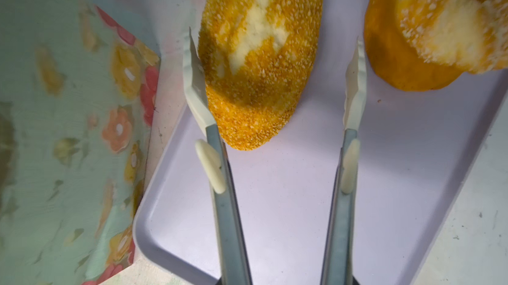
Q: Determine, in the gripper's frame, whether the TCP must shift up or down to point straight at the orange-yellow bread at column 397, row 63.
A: up
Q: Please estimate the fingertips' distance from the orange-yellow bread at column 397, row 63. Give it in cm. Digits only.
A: 18
